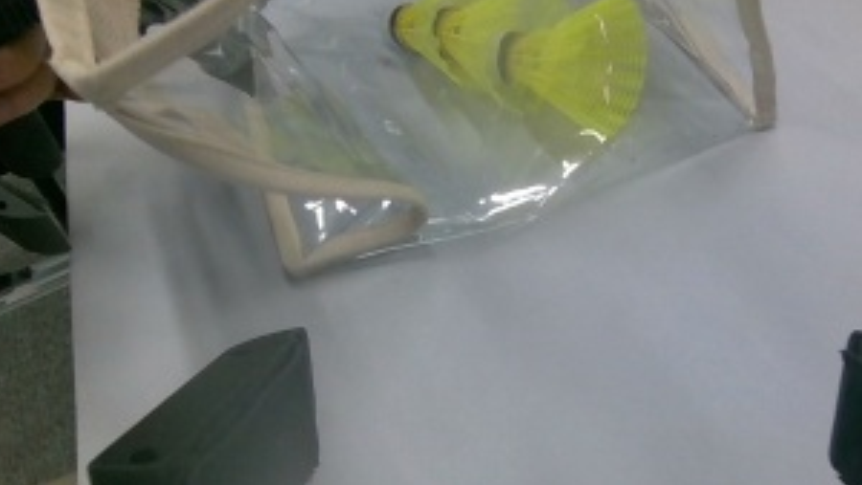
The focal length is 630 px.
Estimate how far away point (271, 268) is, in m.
0.291
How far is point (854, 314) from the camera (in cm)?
24.6
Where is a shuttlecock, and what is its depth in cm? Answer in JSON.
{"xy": [578, 61], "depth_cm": 29.4}
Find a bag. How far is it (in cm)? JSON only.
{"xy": [426, 104], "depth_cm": 34.3}
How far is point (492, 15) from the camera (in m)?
0.315
